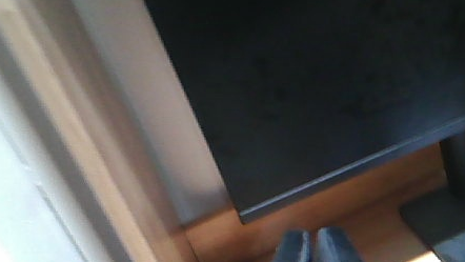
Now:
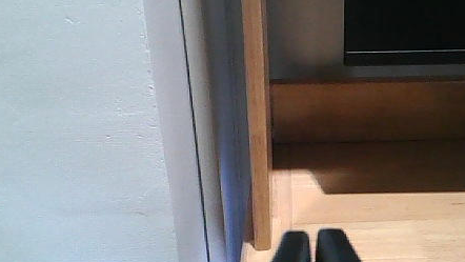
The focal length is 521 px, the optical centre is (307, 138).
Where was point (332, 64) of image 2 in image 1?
hidden
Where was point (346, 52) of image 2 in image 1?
[239, 212]
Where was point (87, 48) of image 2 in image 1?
out of view
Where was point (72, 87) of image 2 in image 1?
out of view
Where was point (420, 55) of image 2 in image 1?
[307, 188]
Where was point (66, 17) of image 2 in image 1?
out of view
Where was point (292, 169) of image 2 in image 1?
out of view
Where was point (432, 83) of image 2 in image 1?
hidden
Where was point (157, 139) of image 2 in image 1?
out of view
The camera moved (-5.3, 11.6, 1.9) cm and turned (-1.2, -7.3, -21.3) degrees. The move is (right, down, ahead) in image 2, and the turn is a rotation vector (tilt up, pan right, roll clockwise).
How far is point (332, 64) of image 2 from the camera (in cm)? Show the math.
Same point in image 1: hidden, so can't triangulate
Estimated depth: about 66.0 cm
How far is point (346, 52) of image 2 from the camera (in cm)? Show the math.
Same point in image 1: (239, 212)
Lens distortion: small
Corrected for the turn = (239, 212) rotated by (1.2, 7.3, 21.3) degrees = (284, 183)
Parallax in y = 183 - 52 = 131 px
Pixels from centre = 183 - 138 = 45 px
Depth = (focal length * move down - pixels from centre * move ahead) / parallax = (521 * 11.6 - 45 * 1.9) / 131 = (6043.6 - 85.5) / 131 = 5958.1 / 131 = 45.5 cm
